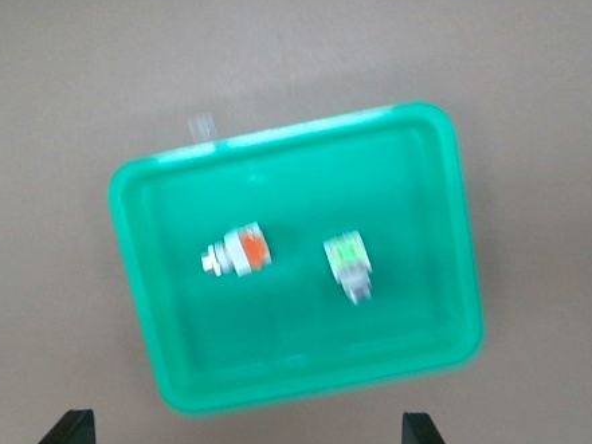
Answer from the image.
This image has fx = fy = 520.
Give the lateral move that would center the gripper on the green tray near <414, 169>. Right: 13.8 cm
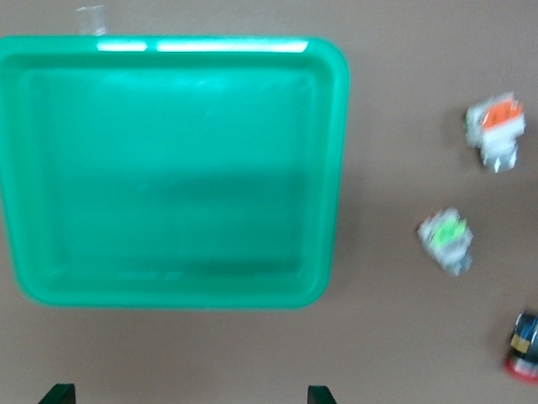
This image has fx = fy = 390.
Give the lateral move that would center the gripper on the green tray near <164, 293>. Left: 5.0 cm
